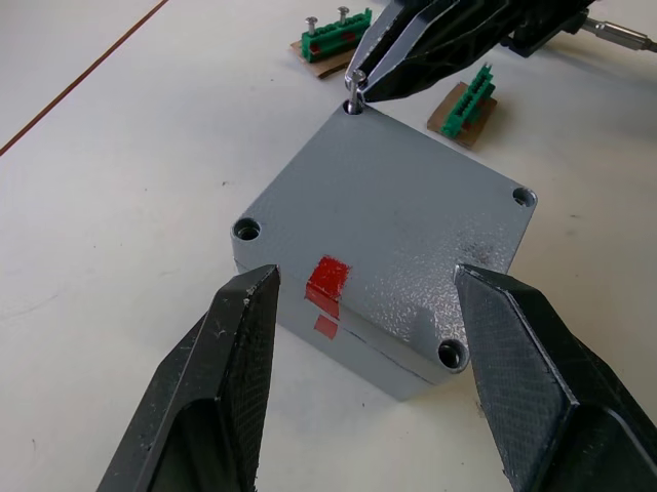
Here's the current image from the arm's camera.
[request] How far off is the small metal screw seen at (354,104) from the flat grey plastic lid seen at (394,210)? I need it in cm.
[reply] 4.3 cm.
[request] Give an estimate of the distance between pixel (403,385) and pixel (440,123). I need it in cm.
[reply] 14.8 cm.
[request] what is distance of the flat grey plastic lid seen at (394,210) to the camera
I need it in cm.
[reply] 12.6 cm.
